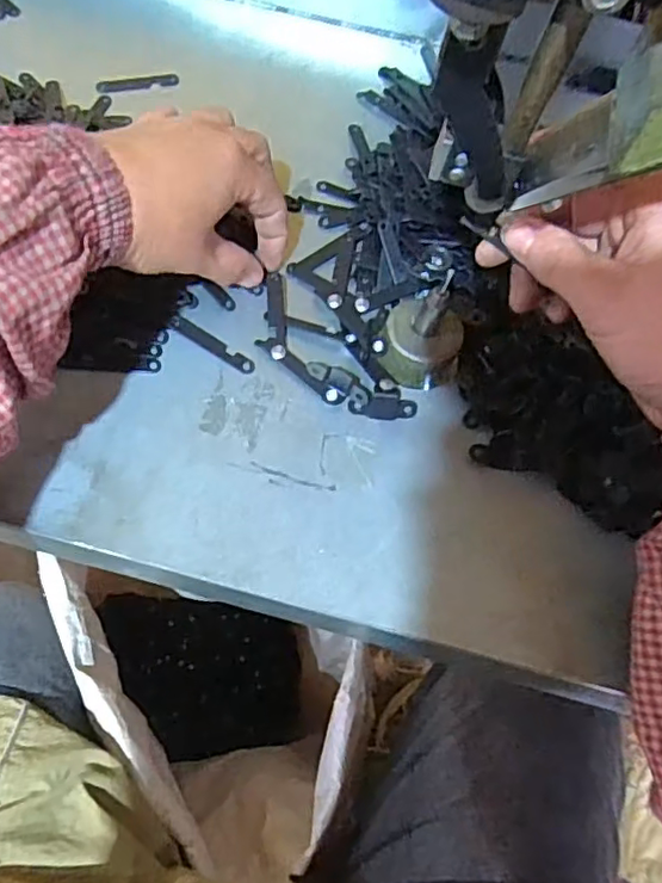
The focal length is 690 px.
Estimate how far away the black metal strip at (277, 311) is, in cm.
37.2
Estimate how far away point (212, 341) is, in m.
0.36
